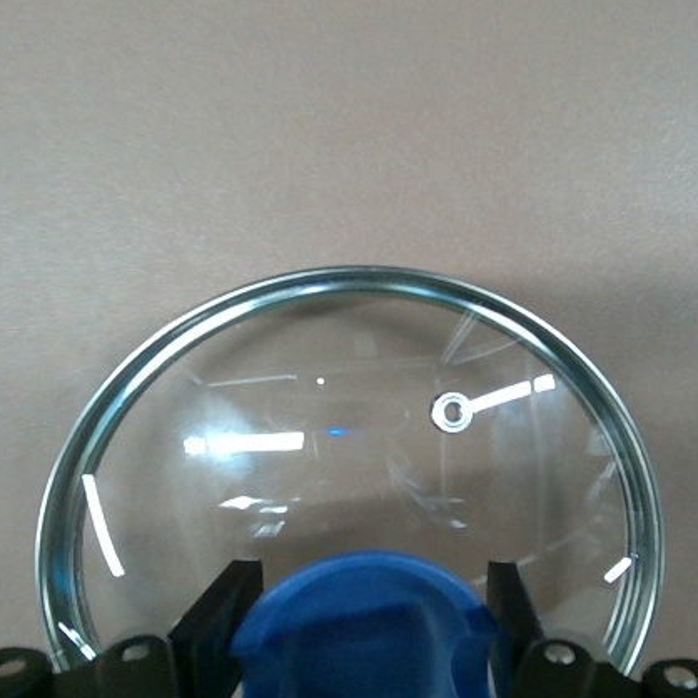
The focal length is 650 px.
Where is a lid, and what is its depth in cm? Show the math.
Pixel: (331, 411)
Opposite edges: (56, 466), (650, 470)
Apparent size = √((650 − 56)² + (470 − 466)²) = 594 px
Real size ≈ 16.4 cm
Distance = focal length × real size / apparent size = 650 × 16.4 / 594 = 17.9 cm
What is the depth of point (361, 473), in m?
0.196
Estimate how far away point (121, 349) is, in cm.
19.8
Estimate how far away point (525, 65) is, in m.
0.200
